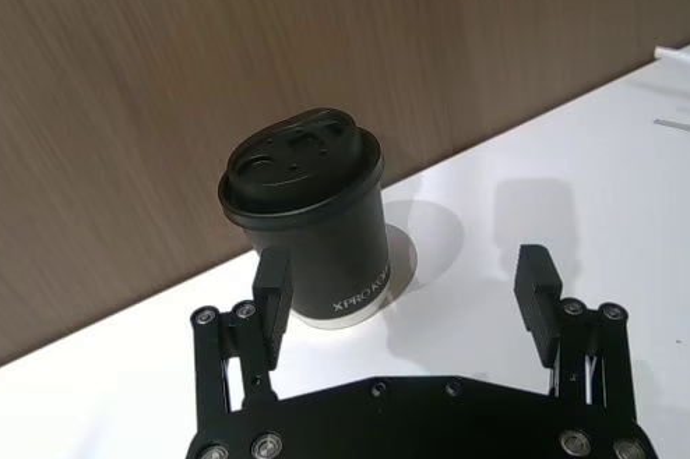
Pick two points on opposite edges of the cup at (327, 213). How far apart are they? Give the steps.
Actual span ~ 11.4 cm
Edge pixels: (266, 128), (383, 291)
Span in the image = sqrt((383 - 266)**2 + (291 - 128)**2) = 201 px
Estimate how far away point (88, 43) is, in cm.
30.6
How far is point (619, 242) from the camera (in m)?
0.329
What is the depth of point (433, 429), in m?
0.115
